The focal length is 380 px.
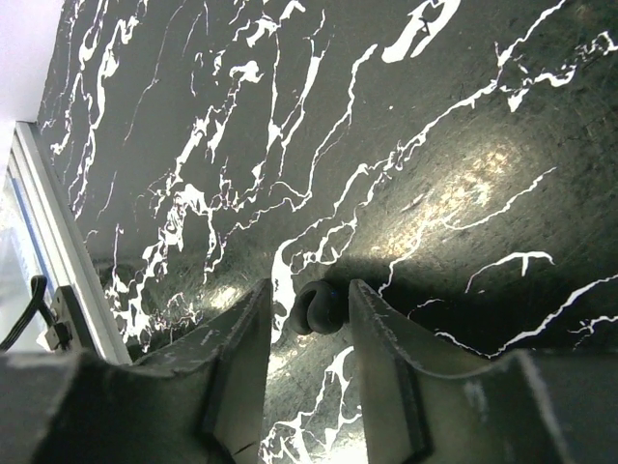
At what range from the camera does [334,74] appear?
0.151m

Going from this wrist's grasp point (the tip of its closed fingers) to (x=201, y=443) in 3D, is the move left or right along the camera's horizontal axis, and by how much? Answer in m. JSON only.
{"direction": "left", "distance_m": 0.017}

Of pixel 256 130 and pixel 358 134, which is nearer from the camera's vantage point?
pixel 358 134

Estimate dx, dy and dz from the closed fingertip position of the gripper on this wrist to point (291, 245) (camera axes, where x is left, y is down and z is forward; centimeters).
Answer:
(0.8, -1.5, 2.5)

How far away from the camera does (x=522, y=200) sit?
4.45 inches

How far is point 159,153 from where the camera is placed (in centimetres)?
23.9

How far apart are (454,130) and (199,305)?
17.0 centimetres

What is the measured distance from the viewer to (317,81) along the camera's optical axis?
157mm

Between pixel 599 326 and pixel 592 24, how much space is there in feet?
0.266

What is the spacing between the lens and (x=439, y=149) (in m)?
0.128

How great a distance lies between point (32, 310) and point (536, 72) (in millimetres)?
368

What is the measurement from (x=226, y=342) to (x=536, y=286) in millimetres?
91

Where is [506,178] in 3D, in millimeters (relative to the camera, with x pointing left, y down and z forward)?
(-59, -18, 115)

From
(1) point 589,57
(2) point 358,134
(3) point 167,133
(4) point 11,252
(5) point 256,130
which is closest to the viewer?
(1) point 589,57

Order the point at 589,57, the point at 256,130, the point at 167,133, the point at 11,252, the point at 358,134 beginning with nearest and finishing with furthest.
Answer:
the point at 589,57 → the point at 358,134 → the point at 256,130 → the point at 167,133 → the point at 11,252

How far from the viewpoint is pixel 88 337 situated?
1.073 ft

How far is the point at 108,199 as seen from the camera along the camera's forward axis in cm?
29.1

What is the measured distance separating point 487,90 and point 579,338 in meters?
0.078

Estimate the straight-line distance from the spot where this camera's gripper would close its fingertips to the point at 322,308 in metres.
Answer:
0.011

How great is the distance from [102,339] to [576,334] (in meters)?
0.329

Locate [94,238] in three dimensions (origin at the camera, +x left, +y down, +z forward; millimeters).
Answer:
(183, 2, 315)

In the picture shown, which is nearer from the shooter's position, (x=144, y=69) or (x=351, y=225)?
(x=351, y=225)

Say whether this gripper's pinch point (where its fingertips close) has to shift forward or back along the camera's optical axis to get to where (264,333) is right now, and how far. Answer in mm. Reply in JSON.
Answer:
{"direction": "back", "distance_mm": 31}

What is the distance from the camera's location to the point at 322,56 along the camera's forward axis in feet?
0.507

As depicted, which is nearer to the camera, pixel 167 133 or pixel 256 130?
pixel 256 130

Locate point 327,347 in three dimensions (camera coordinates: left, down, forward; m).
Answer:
(-0.007, 0.049, 0.165)

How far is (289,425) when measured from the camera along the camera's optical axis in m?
0.185
